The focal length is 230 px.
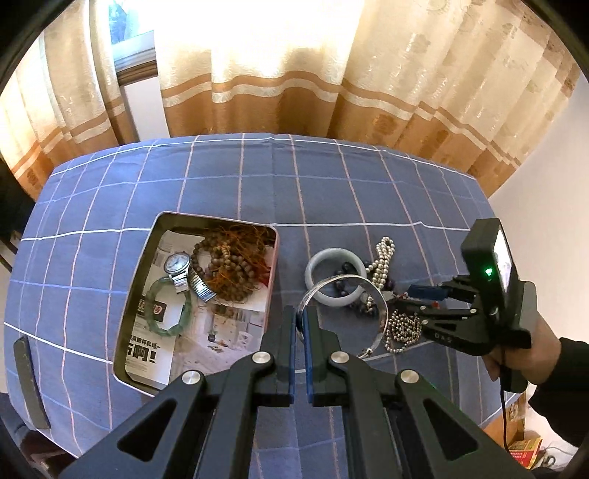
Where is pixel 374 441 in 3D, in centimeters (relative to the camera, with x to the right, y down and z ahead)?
(2.0, 4.8, 4.0)

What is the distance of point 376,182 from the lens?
369mm

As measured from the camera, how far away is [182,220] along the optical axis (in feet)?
0.809

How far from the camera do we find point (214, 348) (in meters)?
0.217

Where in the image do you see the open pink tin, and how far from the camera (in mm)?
(245, 328), 233 mm

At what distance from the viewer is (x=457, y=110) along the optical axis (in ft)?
2.065

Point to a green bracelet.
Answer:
[168,328]

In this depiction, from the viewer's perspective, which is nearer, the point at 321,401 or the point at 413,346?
the point at 321,401

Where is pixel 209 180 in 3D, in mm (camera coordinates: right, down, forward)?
(-134, -112, 315)

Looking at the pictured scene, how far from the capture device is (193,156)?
1.076ft

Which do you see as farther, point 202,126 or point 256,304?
point 202,126

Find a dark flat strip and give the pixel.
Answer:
(30,383)

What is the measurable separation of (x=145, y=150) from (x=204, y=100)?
0.398m

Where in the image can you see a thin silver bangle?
[383,313]

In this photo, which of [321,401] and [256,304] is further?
[256,304]

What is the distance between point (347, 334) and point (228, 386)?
209mm

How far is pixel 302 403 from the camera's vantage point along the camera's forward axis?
20.4 cm

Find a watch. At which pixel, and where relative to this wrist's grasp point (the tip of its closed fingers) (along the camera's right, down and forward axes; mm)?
[177, 265], offset (-137, -21, 103)

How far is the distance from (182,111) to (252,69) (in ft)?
0.835

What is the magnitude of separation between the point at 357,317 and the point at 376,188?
22.5cm

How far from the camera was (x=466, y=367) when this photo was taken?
0.239 m

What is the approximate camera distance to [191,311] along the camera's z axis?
230 mm

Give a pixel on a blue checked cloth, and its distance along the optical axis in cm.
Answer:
(331,192), 34.0 cm
